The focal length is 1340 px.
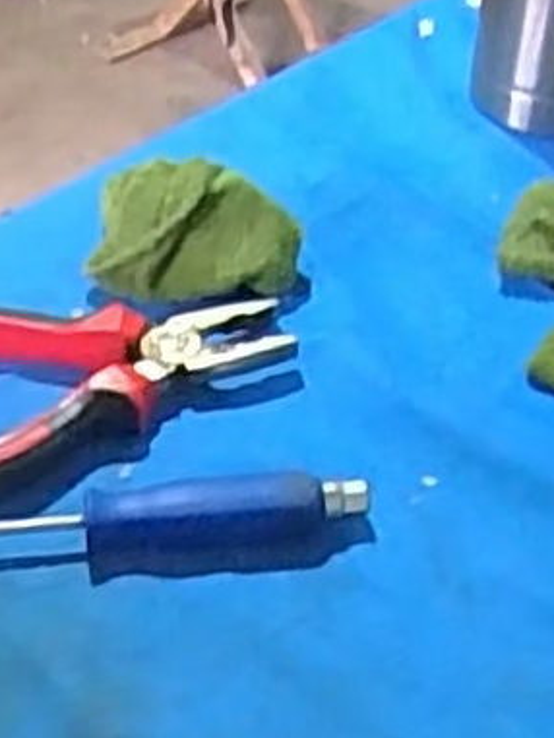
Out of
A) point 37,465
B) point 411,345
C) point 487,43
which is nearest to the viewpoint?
point 37,465

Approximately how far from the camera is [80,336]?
49.8cm

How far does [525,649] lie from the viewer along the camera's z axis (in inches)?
16.59

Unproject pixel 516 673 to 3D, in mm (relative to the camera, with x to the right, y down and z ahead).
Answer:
(73, 91, 414)

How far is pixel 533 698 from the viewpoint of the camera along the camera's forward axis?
1.337ft

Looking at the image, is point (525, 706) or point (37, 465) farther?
point (37, 465)

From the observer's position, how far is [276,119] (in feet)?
2.107

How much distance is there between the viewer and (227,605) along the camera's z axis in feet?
1.414

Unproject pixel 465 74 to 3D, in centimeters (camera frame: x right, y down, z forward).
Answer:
(9.7, -15.2, 67.6)

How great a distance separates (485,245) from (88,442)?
20.0cm

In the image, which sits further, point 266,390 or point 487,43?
point 487,43

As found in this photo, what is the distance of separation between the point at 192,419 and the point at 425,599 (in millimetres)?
111

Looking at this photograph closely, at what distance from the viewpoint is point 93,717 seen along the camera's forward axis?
40.0cm

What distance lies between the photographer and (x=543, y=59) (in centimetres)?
62.5

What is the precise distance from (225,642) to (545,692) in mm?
97

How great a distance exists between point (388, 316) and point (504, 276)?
0.182 ft

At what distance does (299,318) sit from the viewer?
0.526 meters

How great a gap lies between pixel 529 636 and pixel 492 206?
22.9cm

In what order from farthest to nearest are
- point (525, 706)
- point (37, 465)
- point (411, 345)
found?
point (411, 345), point (37, 465), point (525, 706)

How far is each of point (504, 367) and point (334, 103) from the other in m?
0.205

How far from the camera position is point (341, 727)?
1.302 ft

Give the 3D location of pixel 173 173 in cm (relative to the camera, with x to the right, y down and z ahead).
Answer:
(-4.1, -7.7, 52.4)
